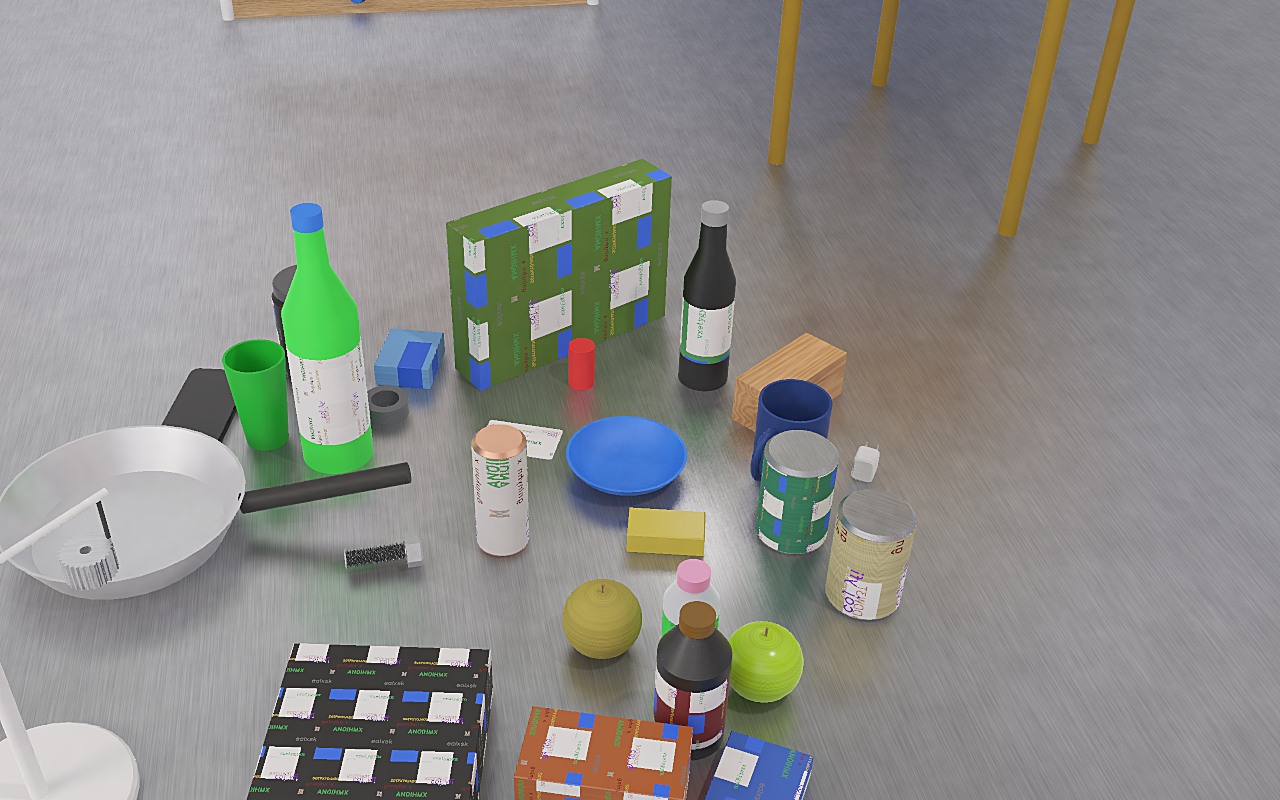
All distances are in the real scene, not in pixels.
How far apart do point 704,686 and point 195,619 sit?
50.4 cm

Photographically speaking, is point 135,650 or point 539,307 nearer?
point 135,650

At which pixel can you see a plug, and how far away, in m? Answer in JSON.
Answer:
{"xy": [865, 463], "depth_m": 1.424}

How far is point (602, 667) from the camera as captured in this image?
1.214m

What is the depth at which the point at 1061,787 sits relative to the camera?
1.122 m

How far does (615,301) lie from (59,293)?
0.721 metres

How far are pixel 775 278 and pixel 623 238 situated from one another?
0.948ft

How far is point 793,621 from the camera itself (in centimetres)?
126.8

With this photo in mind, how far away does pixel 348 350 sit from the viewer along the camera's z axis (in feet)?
4.409

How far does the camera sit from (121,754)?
1102mm

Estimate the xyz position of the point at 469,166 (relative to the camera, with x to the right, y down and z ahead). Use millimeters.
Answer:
(-262, -358, 2016)

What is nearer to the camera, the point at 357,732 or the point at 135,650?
the point at 357,732

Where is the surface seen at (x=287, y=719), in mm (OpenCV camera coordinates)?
(-291, 264, 1083)

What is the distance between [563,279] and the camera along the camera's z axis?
1.546m

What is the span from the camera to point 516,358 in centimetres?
156.2

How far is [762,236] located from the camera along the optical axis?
6.135ft

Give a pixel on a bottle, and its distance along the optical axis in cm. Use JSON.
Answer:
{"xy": [325, 355], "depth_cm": 133.1}

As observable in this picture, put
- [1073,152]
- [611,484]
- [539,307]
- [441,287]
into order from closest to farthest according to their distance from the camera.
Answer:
[611,484] → [539,307] → [441,287] → [1073,152]

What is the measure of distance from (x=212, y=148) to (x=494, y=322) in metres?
0.784
